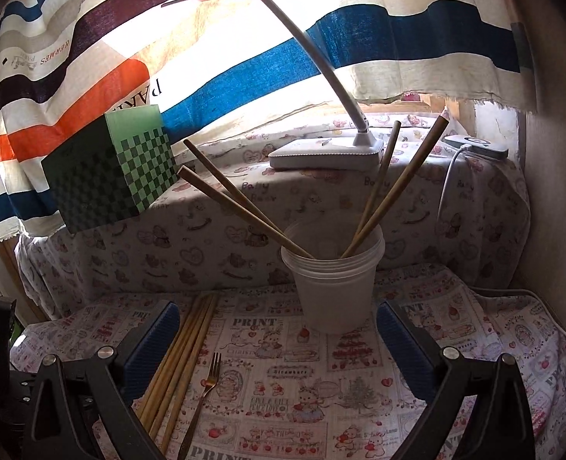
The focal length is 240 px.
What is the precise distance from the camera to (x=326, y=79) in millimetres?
215

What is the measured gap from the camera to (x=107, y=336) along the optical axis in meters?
0.259

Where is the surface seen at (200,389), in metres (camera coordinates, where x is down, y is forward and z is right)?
(0.160, 0.189, -0.082)

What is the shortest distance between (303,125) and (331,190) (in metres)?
0.139

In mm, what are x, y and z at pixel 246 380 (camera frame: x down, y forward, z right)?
(147, 197, -35)

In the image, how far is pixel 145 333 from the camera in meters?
0.074

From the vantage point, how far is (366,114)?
337mm

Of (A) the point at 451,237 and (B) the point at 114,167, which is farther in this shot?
(A) the point at 451,237

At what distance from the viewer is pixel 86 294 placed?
0.348 meters

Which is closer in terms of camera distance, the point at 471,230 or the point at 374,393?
the point at 374,393

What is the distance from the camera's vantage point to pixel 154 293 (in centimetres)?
33.5

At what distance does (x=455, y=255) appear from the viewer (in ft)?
0.926

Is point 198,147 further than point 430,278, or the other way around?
point 198,147

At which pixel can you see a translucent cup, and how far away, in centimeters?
(333,282), 18.8 centimeters

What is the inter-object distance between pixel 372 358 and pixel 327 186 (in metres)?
0.184

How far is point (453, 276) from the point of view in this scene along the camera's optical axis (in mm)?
239

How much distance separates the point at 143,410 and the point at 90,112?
0.437 metres

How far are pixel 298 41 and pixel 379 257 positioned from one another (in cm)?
23.9
